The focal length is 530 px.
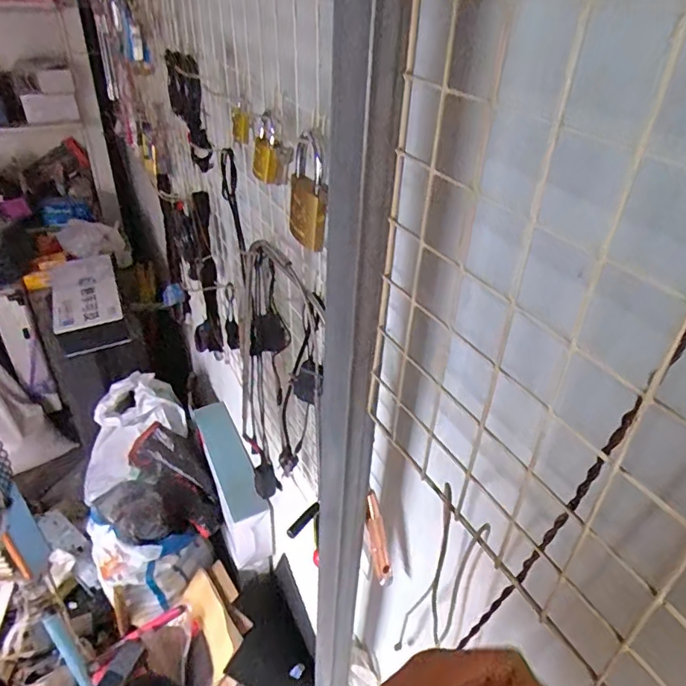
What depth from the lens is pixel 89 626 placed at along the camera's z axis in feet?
4.273

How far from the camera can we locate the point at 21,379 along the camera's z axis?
169.4 centimetres

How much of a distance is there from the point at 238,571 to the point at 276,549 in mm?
130

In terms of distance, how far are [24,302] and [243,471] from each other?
93.0 cm

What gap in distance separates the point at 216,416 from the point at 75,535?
49.7 centimetres

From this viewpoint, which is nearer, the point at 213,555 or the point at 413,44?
the point at 413,44

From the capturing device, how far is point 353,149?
360 millimetres

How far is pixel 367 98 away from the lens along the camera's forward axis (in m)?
0.330

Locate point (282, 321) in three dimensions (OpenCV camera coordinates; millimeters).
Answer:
(-80, -29, 707)

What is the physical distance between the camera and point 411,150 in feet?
1.198

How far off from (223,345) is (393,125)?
0.770 metres

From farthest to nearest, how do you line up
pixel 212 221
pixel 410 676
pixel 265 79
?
pixel 212 221, pixel 265 79, pixel 410 676

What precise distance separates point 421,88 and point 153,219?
1510 millimetres

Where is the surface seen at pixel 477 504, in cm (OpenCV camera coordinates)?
(12.8, 15.3, 50.3)

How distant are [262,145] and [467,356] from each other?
30.9 centimetres

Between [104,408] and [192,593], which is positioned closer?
[192,593]

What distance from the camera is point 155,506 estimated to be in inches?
49.98

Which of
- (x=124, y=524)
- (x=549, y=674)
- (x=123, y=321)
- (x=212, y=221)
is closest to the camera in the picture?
(x=549, y=674)

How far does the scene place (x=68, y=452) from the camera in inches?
68.65

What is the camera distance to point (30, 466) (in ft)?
5.562

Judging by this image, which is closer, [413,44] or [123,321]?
[413,44]

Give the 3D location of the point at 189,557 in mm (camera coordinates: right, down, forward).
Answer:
(-364, 510, 1262)

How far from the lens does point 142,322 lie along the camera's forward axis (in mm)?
1426
